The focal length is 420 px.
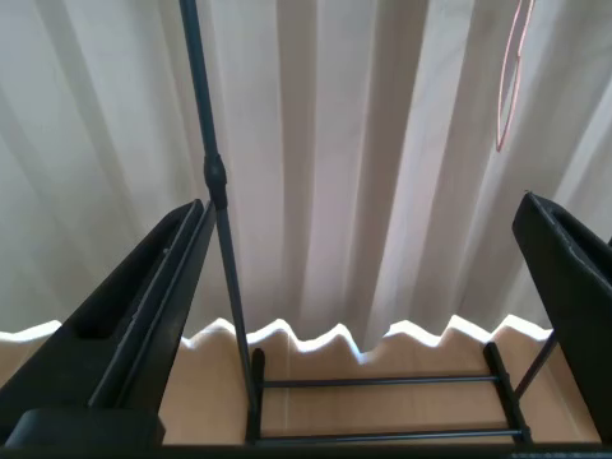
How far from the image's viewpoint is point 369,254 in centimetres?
107.5

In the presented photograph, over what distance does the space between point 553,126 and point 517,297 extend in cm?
58.4

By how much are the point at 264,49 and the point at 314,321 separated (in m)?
0.824

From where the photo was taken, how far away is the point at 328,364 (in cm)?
131.6

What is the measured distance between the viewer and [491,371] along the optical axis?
127.8 cm

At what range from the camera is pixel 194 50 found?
0.523 meters

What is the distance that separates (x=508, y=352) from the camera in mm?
1341

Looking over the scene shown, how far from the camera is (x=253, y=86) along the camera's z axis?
0.820 m

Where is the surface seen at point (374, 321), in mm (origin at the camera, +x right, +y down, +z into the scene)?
(202, 271, 1212)

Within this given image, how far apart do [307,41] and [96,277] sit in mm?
891

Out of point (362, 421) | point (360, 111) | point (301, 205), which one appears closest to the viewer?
point (360, 111)

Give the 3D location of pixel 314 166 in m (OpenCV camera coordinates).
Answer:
(0.020, -0.140, 0.921)

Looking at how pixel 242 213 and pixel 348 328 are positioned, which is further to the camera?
pixel 348 328

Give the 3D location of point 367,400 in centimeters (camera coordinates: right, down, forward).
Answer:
(18.6, 51.1, 122.5)

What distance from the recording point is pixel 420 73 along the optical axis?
2.374 ft

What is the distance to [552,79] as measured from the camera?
0.819 metres

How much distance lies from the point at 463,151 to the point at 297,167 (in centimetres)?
38.0

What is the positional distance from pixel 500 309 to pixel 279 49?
1008 millimetres

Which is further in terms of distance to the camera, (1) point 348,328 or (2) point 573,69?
(1) point 348,328

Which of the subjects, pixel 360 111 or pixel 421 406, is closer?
pixel 360 111

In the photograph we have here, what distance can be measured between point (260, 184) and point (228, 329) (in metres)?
0.632

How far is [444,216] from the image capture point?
1055 millimetres

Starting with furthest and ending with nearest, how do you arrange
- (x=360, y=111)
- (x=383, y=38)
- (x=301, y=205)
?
(x=301, y=205), (x=360, y=111), (x=383, y=38)
